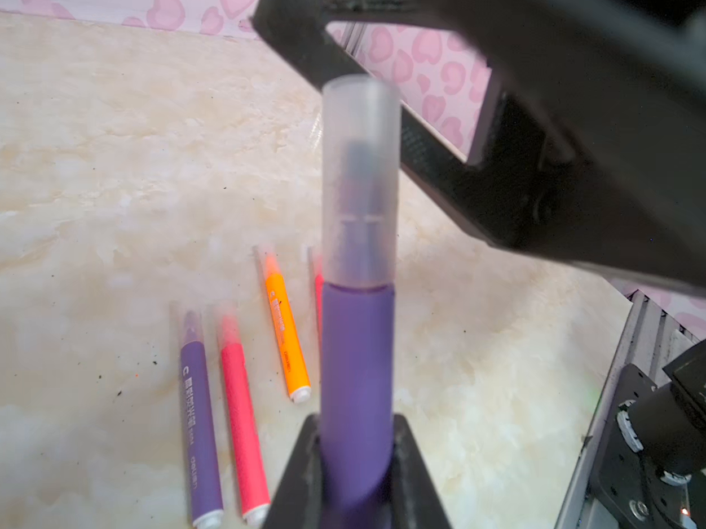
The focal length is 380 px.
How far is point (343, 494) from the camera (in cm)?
6.7
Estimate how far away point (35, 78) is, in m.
0.382
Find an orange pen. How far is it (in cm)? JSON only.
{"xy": [297, 381], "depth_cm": 26.6}
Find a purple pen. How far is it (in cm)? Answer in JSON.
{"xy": [361, 508], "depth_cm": 6.6}
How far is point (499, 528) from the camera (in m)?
0.265
